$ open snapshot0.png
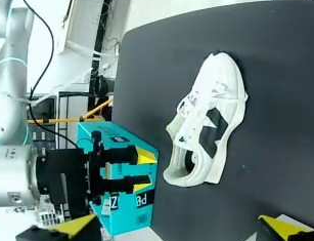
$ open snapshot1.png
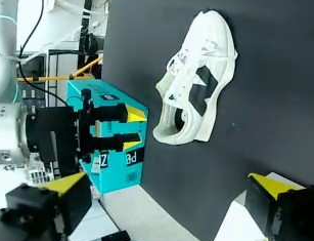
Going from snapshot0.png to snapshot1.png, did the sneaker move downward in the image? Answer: no
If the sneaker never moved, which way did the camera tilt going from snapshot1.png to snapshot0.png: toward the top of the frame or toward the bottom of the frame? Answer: toward the top of the frame
